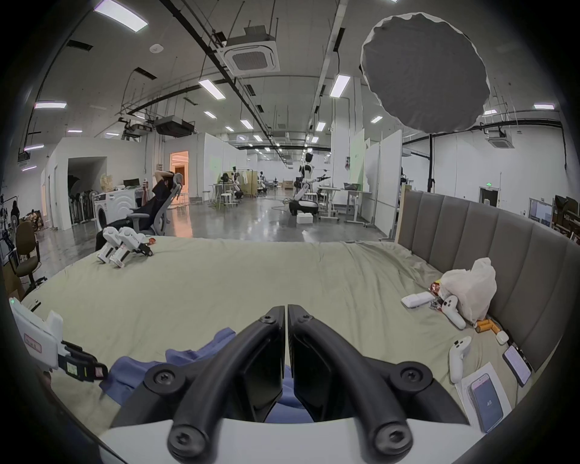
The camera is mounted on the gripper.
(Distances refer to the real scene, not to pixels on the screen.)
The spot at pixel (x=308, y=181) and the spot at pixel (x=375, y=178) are 1.52 metres apart.
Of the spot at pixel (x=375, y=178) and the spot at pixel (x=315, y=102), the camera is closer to the spot at pixel (x=375, y=178).
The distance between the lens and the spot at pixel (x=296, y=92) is 5.15 metres.
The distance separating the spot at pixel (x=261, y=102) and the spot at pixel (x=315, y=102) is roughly 2.26 metres.
